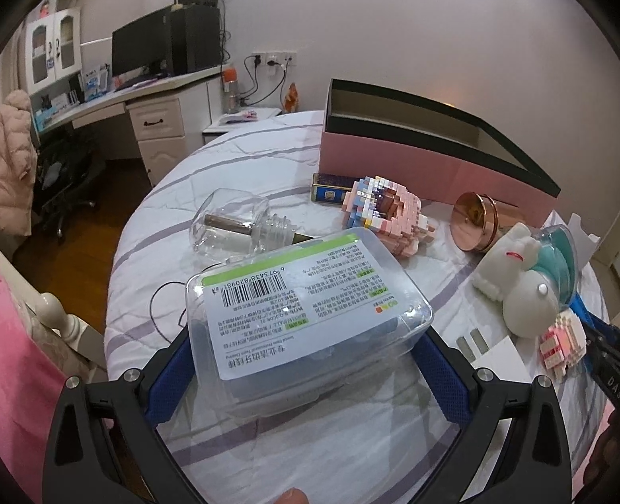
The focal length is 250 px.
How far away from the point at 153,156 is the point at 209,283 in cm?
118.9

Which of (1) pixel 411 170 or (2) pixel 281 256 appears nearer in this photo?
(2) pixel 281 256

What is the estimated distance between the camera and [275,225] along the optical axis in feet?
0.44

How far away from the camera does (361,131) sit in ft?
0.55

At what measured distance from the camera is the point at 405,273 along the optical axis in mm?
95

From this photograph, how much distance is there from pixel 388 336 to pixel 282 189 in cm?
14.2

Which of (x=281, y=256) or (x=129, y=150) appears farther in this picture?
(x=129, y=150)

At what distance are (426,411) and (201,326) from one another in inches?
4.06

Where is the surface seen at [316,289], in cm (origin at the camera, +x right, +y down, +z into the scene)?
(0.3, 1.4, 8.8)

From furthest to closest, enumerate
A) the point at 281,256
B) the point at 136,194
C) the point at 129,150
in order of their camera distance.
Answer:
the point at 129,150 → the point at 136,194 → the point at 281,256

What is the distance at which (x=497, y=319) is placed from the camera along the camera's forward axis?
0.392 ft

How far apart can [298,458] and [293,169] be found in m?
0.21

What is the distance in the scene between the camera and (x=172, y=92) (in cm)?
71.2

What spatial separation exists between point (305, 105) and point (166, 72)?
31.04 inches

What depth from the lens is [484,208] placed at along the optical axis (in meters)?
0.14

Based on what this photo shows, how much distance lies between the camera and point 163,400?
0.06m

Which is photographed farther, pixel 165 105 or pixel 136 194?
pixel 136 194

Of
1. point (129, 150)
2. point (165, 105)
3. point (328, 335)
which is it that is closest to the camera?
point (328, 335)

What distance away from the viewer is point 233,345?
2.90 inches

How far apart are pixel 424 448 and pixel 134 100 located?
4.219 ft

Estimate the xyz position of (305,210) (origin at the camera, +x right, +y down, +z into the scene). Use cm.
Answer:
(-0.3, -3.0, 17.2)

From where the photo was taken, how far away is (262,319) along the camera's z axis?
0.08 metres

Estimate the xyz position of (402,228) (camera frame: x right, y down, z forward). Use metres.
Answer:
(0.055, -0.014, 0.139)
